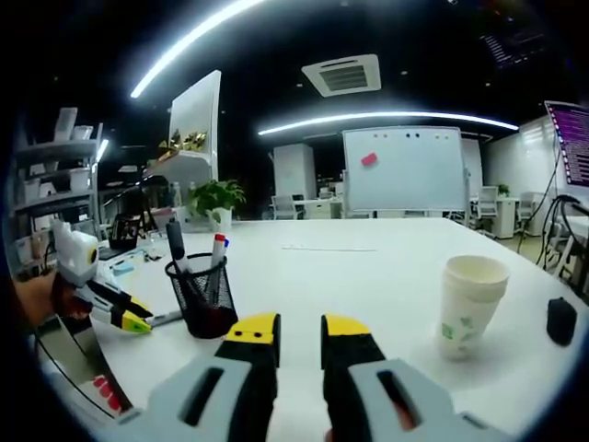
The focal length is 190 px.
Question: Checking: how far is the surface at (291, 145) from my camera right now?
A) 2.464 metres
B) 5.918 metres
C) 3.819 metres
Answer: B

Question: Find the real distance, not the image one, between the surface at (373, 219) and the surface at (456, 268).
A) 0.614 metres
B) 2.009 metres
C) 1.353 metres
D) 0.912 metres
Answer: D

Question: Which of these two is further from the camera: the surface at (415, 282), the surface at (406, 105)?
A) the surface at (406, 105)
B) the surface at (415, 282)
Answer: A

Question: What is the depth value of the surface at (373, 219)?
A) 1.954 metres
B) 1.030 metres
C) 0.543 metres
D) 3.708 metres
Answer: B

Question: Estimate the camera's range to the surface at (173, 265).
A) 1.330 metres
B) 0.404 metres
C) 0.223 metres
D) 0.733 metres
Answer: C

